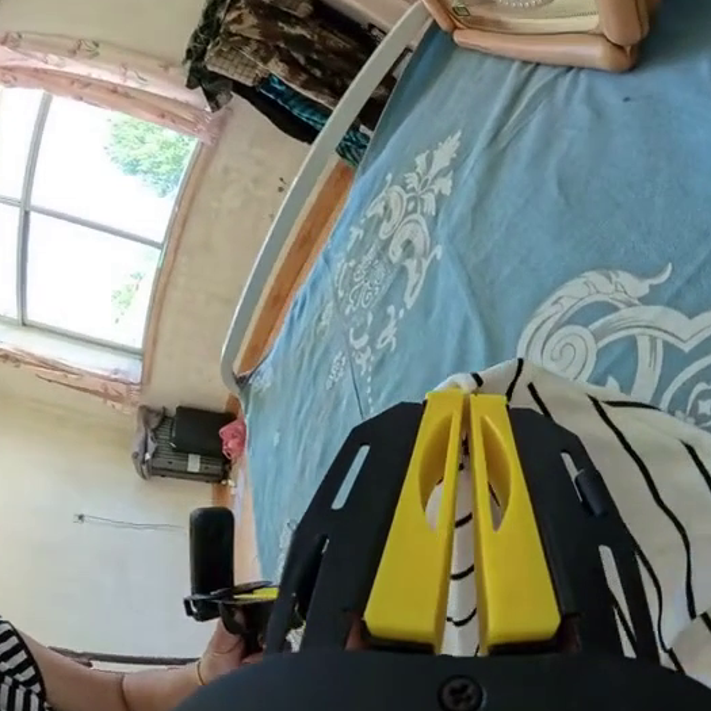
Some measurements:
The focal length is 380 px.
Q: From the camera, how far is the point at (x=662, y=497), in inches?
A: About 5.4 in.
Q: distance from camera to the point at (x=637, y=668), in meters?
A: About 0.032 m.
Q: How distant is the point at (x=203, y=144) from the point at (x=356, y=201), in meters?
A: About 2.673 m.
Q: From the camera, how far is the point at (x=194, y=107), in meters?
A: About 2.416 m.
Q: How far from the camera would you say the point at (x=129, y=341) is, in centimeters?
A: About 408.6 cm.
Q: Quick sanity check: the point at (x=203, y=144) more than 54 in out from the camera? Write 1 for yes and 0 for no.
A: 1
